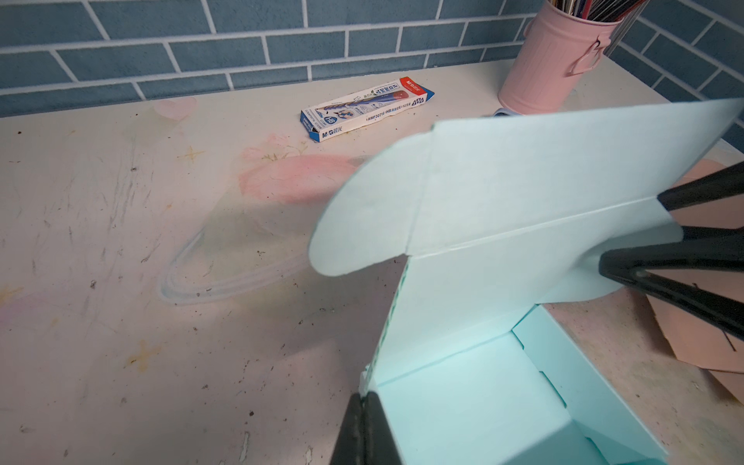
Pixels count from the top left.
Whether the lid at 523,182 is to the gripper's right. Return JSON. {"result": true}
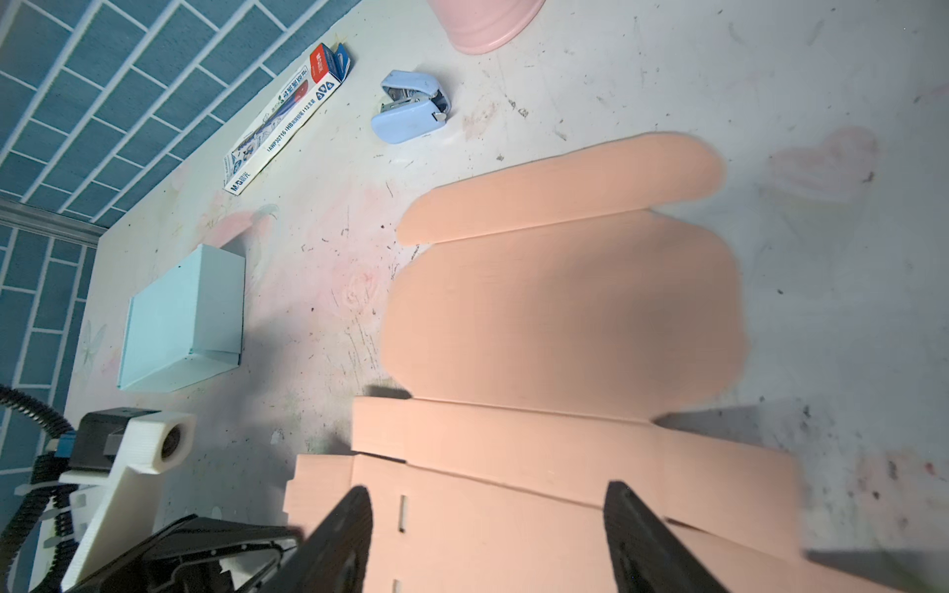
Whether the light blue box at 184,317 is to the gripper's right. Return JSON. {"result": false}
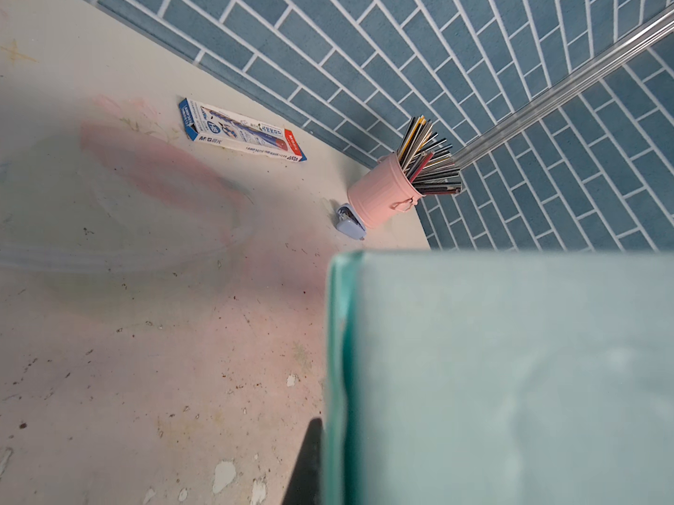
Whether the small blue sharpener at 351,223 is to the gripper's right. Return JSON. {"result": true}
